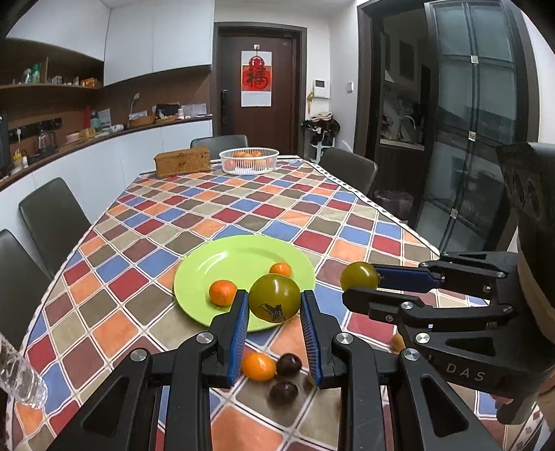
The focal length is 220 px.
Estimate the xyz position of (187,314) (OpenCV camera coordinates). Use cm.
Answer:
(-11.7, 11.4, 26.0)

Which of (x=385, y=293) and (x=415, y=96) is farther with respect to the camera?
(x=415, y=96)

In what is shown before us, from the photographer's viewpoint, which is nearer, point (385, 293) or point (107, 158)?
point (385, 293)

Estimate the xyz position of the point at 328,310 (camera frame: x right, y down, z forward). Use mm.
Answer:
(72, 119, 297)

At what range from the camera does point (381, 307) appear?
0.377ft

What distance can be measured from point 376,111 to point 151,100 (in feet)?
6.90

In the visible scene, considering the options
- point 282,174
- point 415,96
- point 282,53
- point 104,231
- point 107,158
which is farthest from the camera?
point 415,96

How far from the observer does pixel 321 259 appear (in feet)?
1.33

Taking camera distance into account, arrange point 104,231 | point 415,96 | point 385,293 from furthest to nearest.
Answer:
1. point 415,96
2. point 104,231
3. point 385,293

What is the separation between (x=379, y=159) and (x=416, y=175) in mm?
686

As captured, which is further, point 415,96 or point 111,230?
point 415,96

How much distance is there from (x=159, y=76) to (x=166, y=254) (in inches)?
78.10

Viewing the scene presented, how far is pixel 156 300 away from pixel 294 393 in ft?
0.80

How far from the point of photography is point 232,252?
1.321 feet

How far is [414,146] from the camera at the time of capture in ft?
7.08

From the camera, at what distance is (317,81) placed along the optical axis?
2.05m

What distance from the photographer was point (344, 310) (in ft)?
0.97

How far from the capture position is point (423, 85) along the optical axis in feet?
7.00

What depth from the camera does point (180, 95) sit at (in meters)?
1.76

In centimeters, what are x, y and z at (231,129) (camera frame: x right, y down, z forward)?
(-50.0, -105.4, 225.4)

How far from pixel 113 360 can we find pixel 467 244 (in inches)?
62.69

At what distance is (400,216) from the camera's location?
2.16 m

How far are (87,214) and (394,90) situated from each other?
3.34 m
